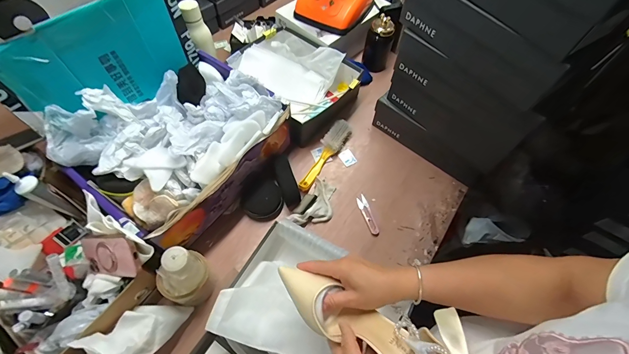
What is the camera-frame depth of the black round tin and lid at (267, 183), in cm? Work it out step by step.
Opposite edges: (244, 212), (291, 167)
True span across the view ≈ 14.9 cm
Apparent span = √((291 − 244)² + (212 − 167)²) = 65 px
Focal length ≈ 300 px
Distance from the camera = focal length × true span ÷ apparent span = 300 × 14.9 ÷ 65 = 68.8 cm
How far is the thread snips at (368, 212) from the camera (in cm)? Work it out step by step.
Opposite edges: (359, 196), (377, 235)
True span across the view ≈ 10.1 cm
Apparent span = √((377 − 359)² + (235 − 196)²) = 43 px
Distance from the camera = focal length × true span ÷ apparent span = 300 × 10.1 ÷ 43 = 70.5 cm
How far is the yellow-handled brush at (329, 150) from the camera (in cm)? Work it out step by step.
Opposite edges: (348, 122), (298, 186)
True span across the view ≈ 20.7 cm
Apparent span = √((348 − 298)² + (186 − 122)²) = 81 px
Distance from the camera = focal length × true span ÷ apparent span = 300 × 20.7 ÷ 81 = 76.7 cm
